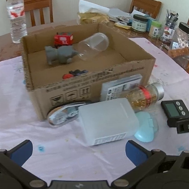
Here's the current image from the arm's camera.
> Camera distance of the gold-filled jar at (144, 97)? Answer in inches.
The gold-filled jar at (144, 97) sits about 9.7 in away.
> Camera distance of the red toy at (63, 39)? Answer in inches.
The red toy at (63, 39) sits about 14.3 in away.
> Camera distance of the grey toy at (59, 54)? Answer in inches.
The grey toy at (59, 54) sits about 12.2 in away.
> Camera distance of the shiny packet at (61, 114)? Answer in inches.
The shiny packet at (61, 114) sits about 8.7 in away.
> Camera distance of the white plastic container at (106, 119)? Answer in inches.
The white plastic container at (106, 119) sits about 8.2 in away.
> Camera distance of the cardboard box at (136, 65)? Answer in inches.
The cardboard box at (136, 65) sits about 10.0 in away.
